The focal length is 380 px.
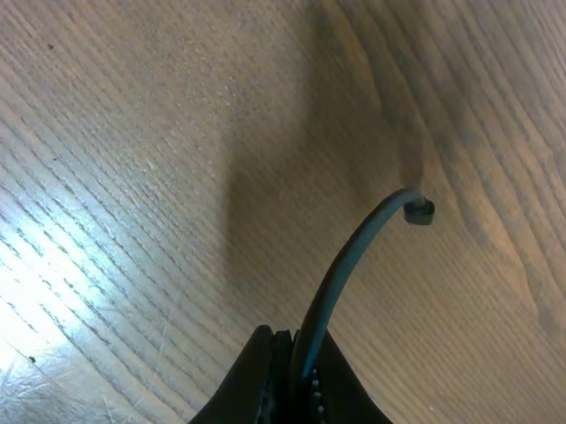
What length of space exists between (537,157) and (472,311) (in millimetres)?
96

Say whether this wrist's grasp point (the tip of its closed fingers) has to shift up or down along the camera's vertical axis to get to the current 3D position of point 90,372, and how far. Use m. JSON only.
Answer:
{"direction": "down", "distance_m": 0.037}

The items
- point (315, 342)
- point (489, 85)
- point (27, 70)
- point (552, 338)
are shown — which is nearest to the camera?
point (315, 342)

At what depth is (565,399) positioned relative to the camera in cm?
24.0

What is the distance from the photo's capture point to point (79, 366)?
6.61 inches

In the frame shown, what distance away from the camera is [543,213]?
220 millimetres

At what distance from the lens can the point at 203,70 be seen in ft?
0.547

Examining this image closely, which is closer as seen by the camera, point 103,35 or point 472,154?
point 103,35

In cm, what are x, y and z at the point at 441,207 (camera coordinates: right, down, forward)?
(8.5, -0.2, 20.3)

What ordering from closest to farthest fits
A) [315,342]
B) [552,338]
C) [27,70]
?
[315,342]
[27,70]
[552,338]

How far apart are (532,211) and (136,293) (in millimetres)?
218

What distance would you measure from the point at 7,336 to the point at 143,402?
64mm

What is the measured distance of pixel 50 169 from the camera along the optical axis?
0.515 ft

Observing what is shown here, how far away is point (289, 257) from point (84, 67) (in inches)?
4.71

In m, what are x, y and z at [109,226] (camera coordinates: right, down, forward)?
(-0.074, 0.006, 0.165)

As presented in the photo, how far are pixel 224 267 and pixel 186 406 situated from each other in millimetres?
69

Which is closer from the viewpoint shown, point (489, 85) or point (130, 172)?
point (130, 172)

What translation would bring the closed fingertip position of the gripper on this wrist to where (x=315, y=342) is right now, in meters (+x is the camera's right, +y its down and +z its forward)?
(0.006, -0.006, -0.015)

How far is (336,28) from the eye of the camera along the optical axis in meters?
0.179

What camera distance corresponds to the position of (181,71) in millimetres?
165

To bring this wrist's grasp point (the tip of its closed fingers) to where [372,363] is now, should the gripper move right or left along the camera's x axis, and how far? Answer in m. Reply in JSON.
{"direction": "right", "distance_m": 0.046}

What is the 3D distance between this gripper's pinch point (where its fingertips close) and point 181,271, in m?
0.092

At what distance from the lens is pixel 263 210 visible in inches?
7.08

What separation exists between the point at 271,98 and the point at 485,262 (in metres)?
0.149

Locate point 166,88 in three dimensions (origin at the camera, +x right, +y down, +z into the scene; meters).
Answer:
(-0.049, -0.052, 0.164)

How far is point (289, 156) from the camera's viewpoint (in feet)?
0.590
